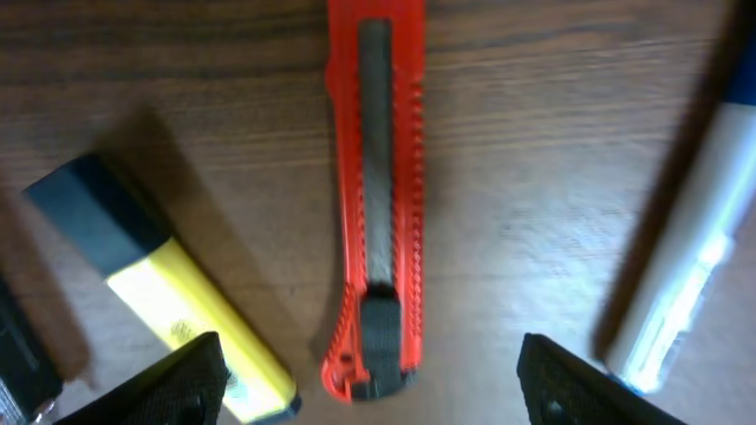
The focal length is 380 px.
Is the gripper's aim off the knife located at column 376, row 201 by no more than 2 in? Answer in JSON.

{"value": true}

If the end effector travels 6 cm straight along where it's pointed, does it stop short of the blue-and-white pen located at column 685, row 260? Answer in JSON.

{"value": false}

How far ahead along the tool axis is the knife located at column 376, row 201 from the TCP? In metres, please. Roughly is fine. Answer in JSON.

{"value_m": 0.03}

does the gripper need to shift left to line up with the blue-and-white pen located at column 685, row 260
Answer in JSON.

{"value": false}

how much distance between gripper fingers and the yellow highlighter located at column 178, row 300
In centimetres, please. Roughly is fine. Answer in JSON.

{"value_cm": 7}

